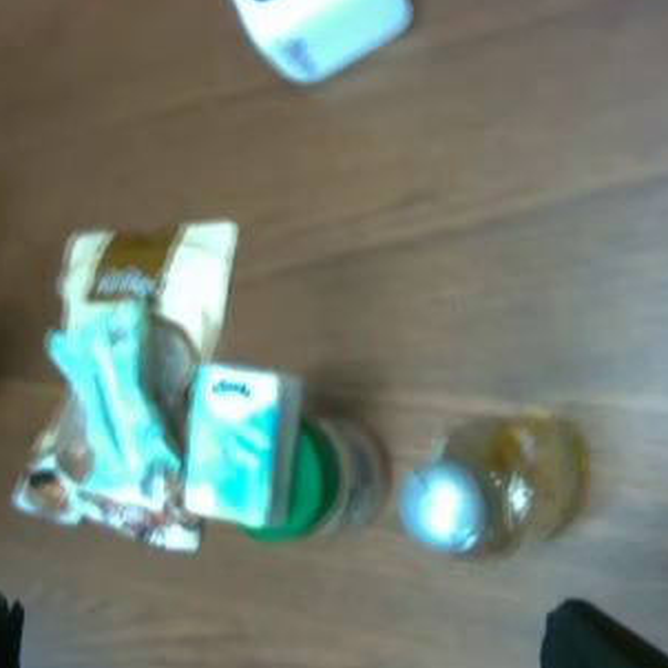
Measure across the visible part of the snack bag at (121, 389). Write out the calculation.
Actual size ≈ 21.5 cm
Endpoints: (105, 526), (141, 234)
Apparent size = sqrt((141 - 105)^2 + (526 - 234)^2) = 294 px
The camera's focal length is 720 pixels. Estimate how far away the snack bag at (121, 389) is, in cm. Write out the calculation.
Depth = focal length * actual size / apparent size = 720 * 21.5 / 294 = 52.7 cm
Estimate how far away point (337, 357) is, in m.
0.454
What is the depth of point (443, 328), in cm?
41.9
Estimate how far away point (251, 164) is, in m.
0.501
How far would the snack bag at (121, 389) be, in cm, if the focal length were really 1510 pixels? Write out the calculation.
Depth = focal length * actual size / apparent size = 1510 * 21.5 / 294 = 110.4 cm
